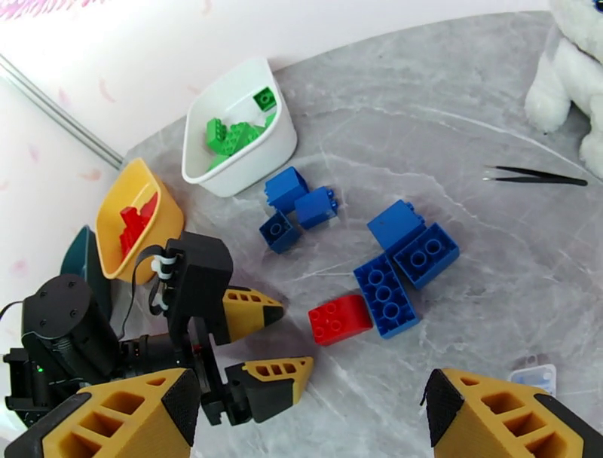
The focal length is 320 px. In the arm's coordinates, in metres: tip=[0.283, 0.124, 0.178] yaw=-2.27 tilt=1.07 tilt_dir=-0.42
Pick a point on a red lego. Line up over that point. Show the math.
Red lego: at (342, 319)
Spot straight below the gripper: (410, 387)
Gap right in the image ≈ -0.049 m
Gap up in the image ≈ 0.065 m
Image right, in the arm's axes = (cos(yaw), sin(yaw)) = (cos(-2.27), sin(-2.27)) = (-0.644, -0.765)
Image up, in the arm's axes = (-sin(yaw), cos(yaw)) = (0.765, -0.644)
Move = gap right × image right + gap up × image up = -0.049 × (-0.644, -0.765) + 0.065 × (0.765, -0.644) = (0.081, -0.004) m
New position = tip + move = (0.283, 0.124) + (0.081, -0.004) = (0.364, 0.120) m
Length of the move = √(0.081² + (-0.004)²) = 0.081 m
Lined up before the move (within 0.02 m)? 0.081 ≥ 0.02, so no
